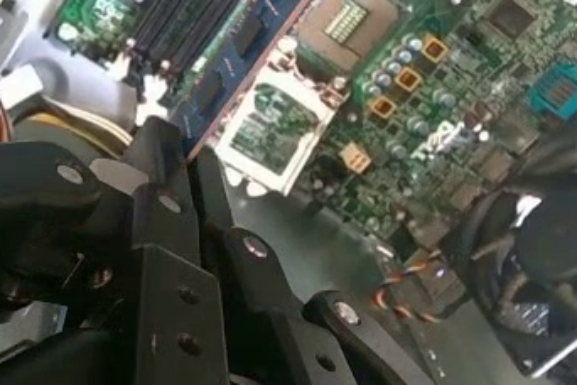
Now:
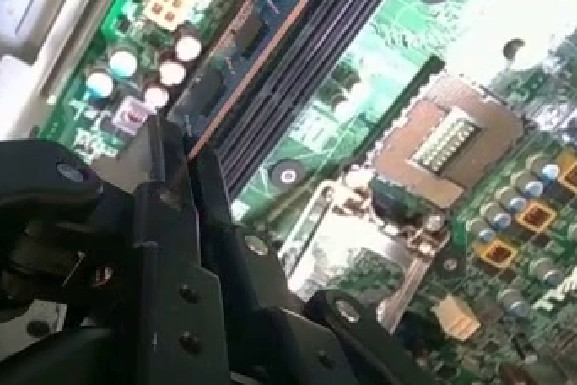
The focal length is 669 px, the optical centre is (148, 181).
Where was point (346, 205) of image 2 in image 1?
[279, 63]
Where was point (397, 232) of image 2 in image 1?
[313, 85]
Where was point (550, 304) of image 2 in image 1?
[423, 155]
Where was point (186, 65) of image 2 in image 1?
out of view
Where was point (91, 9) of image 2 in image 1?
out of view
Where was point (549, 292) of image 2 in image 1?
[422, 144]
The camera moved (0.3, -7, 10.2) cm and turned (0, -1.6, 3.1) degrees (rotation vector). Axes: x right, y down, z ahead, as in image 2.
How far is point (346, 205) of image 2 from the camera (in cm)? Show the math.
In image 1: (279, 63)
Lens distortion: small
Corrected for the turn = (279, 63) rotated by (0, 1.6, -3.1) degrees = (292, 55)
Disparity in y = 55 - 205 = -150 px
Pixels from centre = 55 - 181 = -126 px
Depth = (focal length × move down - pixels from centre × move ahead) / disparity = (669 × (-7) - (-126) × 10.2) / (-150) = (-4683 - (-1285.2)) / (-150) = -3397.8 / (-150) = 22.7 cm
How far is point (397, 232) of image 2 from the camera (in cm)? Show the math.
In image 1: (313, 85)
Lens distortion: small
Corrected for the turn = (313, 85) rotated by (0, 1.6, -3.1) degrees = (327, 75)
Disparity in y = 75 - 232 = -157 px
Pixels from centre = 75 - 181 = -106 px
Depth = (focal length × move down - pixels from centre × move ahead) / disparity = (669 × (-7) - (-106) × 10.2) / (-157) = (-4683 - (-1081.2)) / (-157) = -3601.8 / (-157) = 22.9 cm
